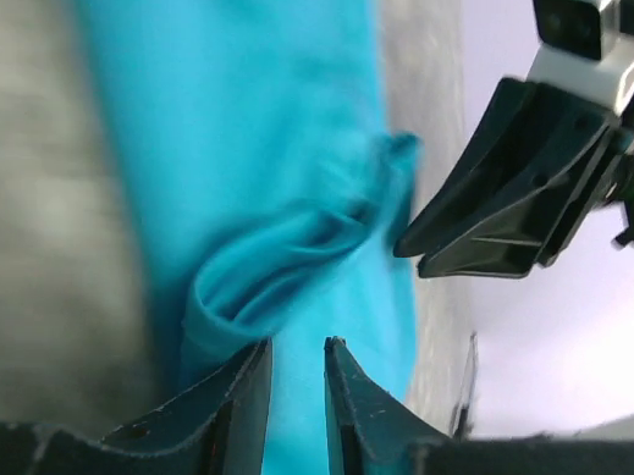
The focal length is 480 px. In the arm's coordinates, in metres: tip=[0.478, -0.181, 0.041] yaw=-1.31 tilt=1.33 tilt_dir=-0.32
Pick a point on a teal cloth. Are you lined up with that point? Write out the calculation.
Teal cloth: pixel (266, 174)
Where the gripper would land if it went straight down: (232, 344)
Offset right in the picture ≈ 0.018 m
Offset up in the picture ≈ 0.064 m
Picture right, in the arm's axes = (cos(yaw), sin(yaw)) = (cos(-1.31), sin(-1.31)) = (0.258, -0.966)
Picture up, in the arm's axes = (-sin(yaw), cos(yaw)) = (0.966, 0.258)
Move = offset right × picture right + offset up × picture up = 0.018 × (0.258, -0.966) + 0.064 × (0.966, 0.258) = (0.066, -0.001) m
New position = tip + move = (0.478, -0.181) + (0.066, -0.001) = (0.544, -0.182) m
Length of the move = √(0.066² + (-0.001)²) = 0.066 m
Lined up (within 0.02 m)? 0.066 ≥ 0.02, so no
